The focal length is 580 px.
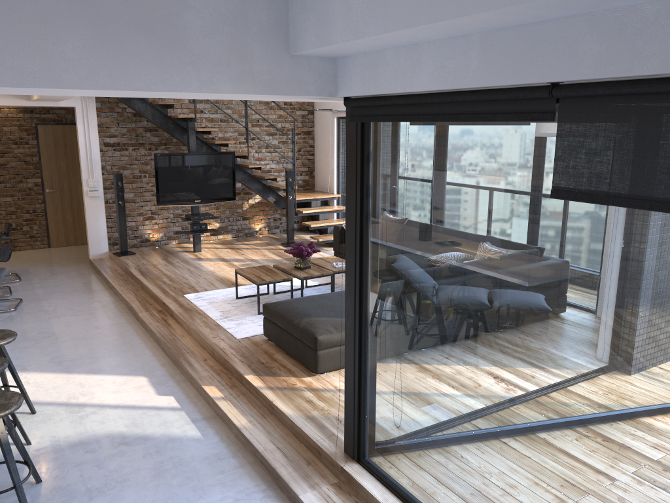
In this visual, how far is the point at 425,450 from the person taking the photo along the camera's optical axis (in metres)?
2.86

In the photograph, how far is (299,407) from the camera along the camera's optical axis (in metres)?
4.04

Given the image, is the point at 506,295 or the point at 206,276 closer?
the point at 506,295

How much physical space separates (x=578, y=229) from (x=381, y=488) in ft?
6.13

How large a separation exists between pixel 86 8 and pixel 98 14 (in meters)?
0.05

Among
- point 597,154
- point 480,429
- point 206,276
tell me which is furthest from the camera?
point 206,276

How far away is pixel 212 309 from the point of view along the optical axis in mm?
6152

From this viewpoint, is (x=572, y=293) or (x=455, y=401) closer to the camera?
(x=572, y=293)

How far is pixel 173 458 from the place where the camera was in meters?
3.79

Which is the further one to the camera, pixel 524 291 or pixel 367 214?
pixel 367 214

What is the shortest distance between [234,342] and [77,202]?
6418mm

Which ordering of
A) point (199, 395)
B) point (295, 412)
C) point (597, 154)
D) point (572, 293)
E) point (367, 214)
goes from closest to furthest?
point (597, 154) < point (572, 293) < point (367, 214) < point (295, 412) < point (199, 395)

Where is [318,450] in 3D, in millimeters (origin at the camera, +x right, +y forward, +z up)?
(-99, 3575, -1173)

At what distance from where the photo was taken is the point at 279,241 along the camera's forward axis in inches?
384

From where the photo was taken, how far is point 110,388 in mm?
4777

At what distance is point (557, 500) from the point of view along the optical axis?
2192 mm

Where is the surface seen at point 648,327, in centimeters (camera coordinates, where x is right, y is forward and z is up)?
(97, 181, -21)

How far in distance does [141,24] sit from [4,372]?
10.6 feet

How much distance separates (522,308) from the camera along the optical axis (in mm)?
2229

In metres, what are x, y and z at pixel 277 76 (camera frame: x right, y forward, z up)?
(-0.27, 2.68, 0.85)

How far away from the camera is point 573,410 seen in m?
2.08

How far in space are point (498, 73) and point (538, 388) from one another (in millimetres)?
1166

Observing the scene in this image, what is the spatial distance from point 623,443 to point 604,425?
8 centimetres
